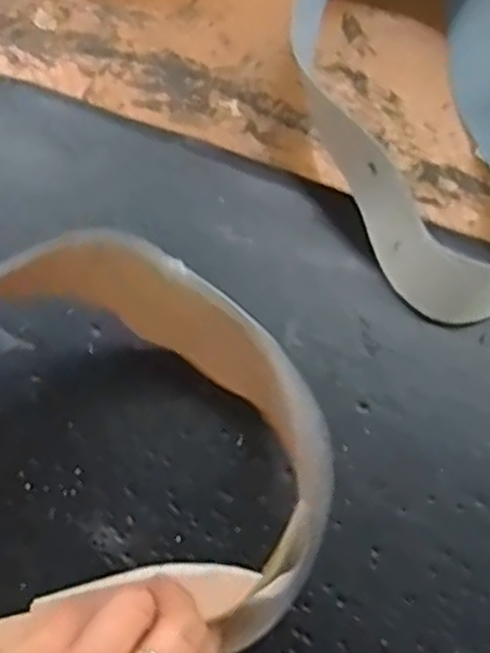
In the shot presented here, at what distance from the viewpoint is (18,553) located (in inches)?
12.55

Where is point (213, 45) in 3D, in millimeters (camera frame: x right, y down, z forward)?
(-19, -164, 446)

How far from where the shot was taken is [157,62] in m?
0.44

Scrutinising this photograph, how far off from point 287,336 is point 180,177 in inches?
4.05

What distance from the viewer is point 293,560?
0.925 ft

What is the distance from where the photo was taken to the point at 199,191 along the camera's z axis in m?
0.39

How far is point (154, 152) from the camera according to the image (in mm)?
396

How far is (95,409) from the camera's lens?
13.64 inches

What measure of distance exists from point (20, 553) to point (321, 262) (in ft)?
0.65

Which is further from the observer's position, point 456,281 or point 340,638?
point 456,281

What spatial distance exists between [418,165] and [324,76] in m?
0.07

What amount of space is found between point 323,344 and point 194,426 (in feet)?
0.24

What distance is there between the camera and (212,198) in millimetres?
388

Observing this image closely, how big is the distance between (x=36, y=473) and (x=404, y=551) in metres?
0.17

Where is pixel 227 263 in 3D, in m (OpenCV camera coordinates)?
(-0.010, -0.032, 0.380)

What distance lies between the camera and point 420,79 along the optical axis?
1.465 ft

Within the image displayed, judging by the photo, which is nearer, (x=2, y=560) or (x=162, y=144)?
(x=2, y=560)

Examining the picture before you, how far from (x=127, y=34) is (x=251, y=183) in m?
0.13

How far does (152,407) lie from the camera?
1.146ft

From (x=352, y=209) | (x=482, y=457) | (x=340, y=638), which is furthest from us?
(x=352, y=209)

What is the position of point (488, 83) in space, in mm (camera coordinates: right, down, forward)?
(134, -134, 431)

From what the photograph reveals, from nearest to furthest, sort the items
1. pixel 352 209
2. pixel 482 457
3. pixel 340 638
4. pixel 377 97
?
pixel 340 638
pixel 482 457
pixel 352 209
pixel 377 97

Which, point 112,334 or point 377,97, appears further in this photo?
point 377,97
